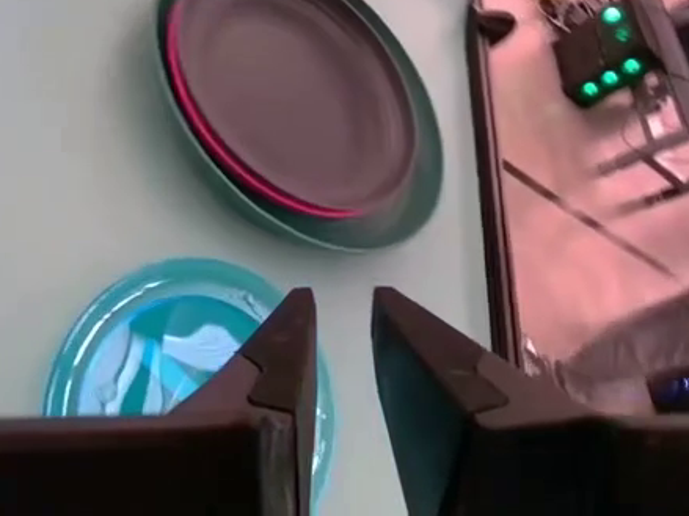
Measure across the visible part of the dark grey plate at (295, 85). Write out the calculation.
Actual span ≈ 19.6 cm
Opposite edges: (178, 3), (412, 167)
Span in the image = sqrt((412 - 178)^2 + (167 - 3)^2) = 286 px
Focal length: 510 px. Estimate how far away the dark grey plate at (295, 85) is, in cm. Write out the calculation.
Depth = focal length * actual span / span in the image = 510 * 19.6 / 286 = 35.0 cm
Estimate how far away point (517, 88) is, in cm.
293.3
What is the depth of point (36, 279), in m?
0.25
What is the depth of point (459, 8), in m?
0.64
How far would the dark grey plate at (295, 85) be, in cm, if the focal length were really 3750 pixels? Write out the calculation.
Depth = focal length * actual span / span in the image = 3750 * 19.6 / 286 = 257.0 cm
